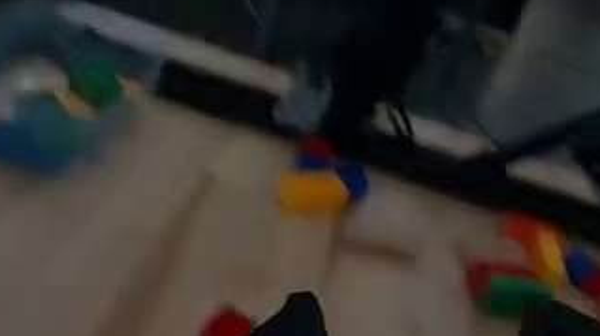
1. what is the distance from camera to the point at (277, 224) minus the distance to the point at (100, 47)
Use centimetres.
-12.8 centimetres
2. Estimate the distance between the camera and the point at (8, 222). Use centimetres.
49.6 centimetres
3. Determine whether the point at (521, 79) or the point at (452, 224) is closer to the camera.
the point at (452, 224)
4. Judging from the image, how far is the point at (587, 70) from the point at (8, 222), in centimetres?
451.0 centimetres
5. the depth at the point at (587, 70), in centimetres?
428.8 centimetres
